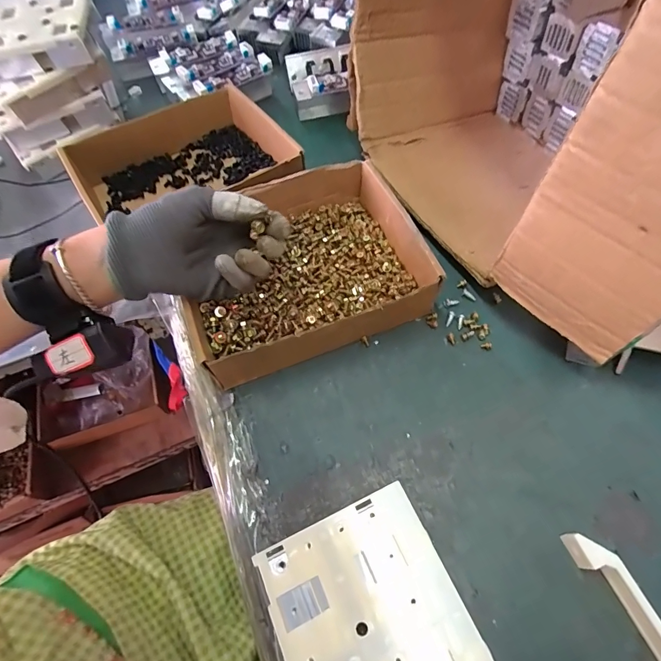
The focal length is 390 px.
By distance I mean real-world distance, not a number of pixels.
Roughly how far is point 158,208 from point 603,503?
39.6 cm

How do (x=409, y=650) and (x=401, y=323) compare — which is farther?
(x=401, y=323)

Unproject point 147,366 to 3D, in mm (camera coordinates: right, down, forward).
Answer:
(-365, 72, 778)

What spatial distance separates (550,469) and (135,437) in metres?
0.74

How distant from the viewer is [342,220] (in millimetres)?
426

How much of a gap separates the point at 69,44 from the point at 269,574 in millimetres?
573

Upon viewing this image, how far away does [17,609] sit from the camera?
272 mm

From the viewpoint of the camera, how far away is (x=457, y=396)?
330mm

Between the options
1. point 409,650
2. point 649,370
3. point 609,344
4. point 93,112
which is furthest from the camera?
point 93,112

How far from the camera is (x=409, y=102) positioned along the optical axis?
18.43 inches

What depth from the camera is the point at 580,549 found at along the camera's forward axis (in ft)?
0.84

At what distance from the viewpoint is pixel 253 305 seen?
371mm

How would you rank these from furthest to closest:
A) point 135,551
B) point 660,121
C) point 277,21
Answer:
point 277,21, point 135,551, point 660,121

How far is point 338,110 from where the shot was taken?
1.784 ft

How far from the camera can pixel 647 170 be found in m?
0.22

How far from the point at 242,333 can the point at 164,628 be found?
274mm

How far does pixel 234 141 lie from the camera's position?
1.655 feet

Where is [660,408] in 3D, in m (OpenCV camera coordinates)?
(0.274, 0.065, 0.312)

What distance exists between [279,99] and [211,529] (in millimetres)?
589

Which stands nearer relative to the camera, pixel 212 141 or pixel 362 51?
pixel 362 51

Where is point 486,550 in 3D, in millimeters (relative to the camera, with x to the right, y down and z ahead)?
(112, 158, 267)

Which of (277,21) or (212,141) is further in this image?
(277,21)

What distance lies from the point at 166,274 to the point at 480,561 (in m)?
0.31
